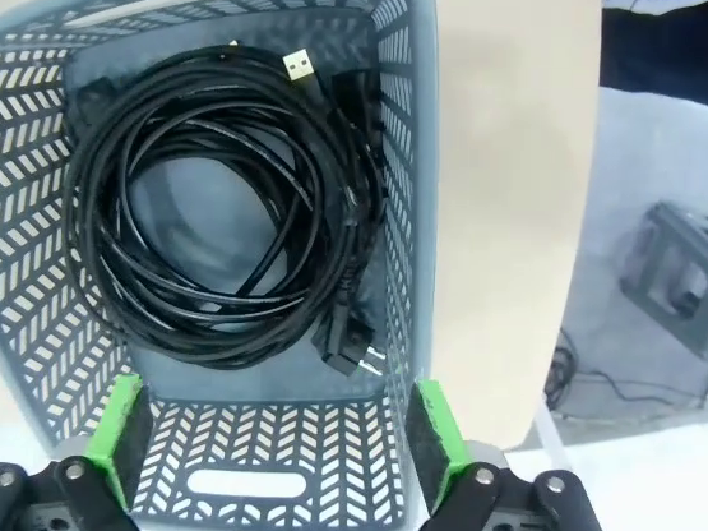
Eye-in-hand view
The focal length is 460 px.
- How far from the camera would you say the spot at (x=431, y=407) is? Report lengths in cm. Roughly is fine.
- 12 centimeters
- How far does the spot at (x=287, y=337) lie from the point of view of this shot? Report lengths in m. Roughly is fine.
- 0.29 meters
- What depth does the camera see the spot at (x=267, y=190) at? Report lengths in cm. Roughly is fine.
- 27 centimeters
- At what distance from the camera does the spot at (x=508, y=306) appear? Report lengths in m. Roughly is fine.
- 0.32 meters
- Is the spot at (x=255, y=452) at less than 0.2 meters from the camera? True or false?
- false
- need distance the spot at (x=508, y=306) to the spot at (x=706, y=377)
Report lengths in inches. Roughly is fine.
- 71 inches
